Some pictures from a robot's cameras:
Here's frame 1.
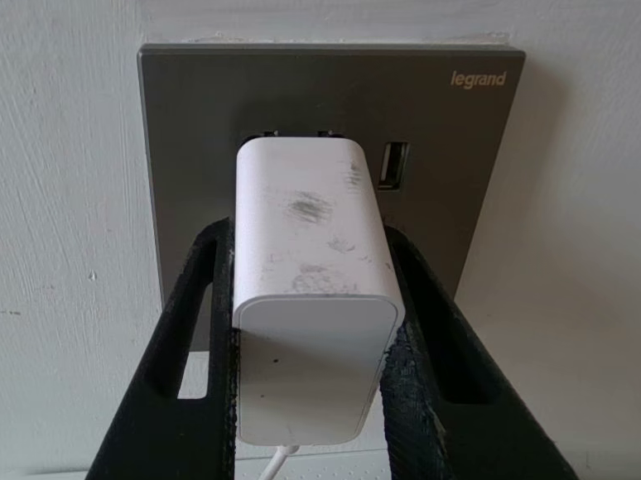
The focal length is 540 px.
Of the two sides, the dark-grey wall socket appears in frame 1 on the left.
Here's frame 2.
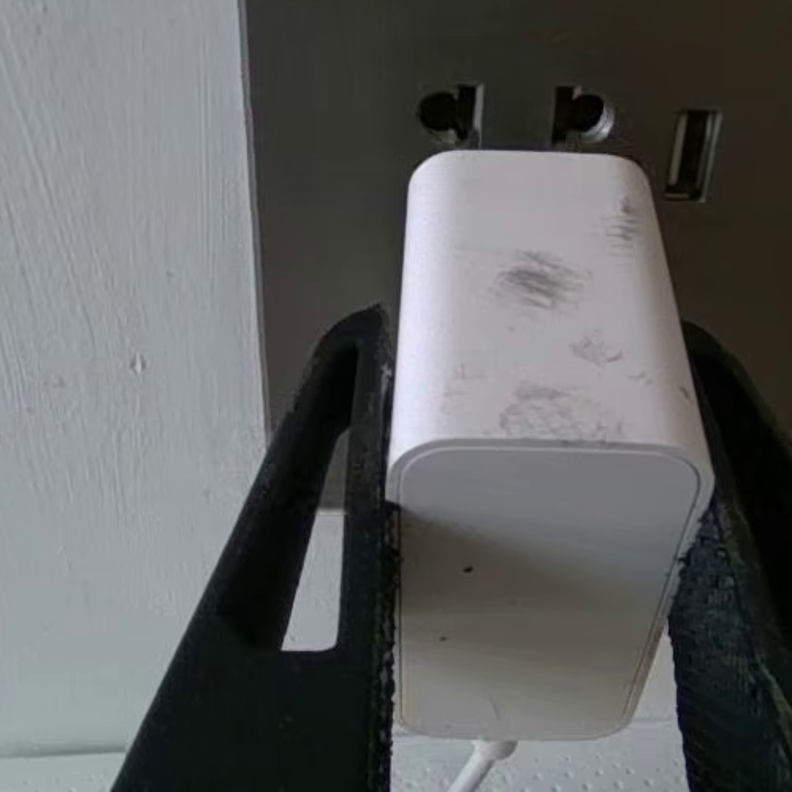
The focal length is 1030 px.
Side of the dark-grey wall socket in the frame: right.
